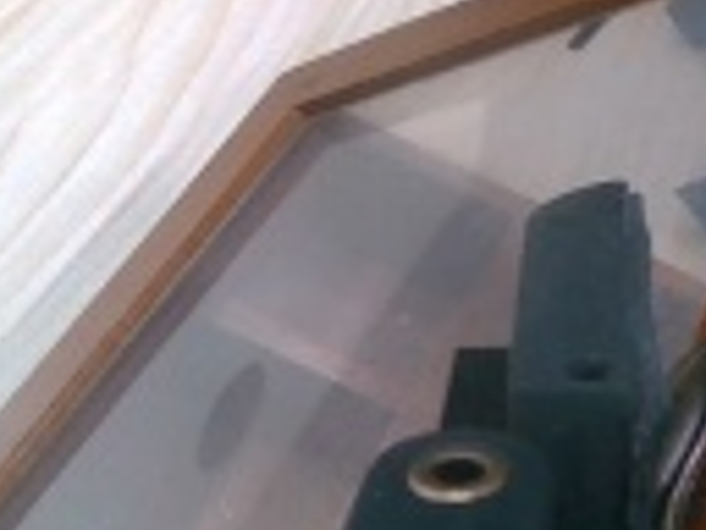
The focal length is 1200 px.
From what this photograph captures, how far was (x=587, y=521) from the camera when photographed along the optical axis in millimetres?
80

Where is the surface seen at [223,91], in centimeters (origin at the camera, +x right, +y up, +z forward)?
(-3.9, 5.6, 39.3)

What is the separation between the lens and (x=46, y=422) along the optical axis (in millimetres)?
296

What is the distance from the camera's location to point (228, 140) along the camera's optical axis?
34.9cm

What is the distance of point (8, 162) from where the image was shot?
14.53 inches

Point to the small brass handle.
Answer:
[675,460]

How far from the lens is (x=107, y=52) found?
397mm

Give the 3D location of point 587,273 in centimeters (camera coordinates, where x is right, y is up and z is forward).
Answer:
(1.9, -0.1, 9.3)

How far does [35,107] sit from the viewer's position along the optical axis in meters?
0.382

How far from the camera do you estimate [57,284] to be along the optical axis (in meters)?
0.347

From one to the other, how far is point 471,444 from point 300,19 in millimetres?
352

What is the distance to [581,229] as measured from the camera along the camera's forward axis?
0.341 ft
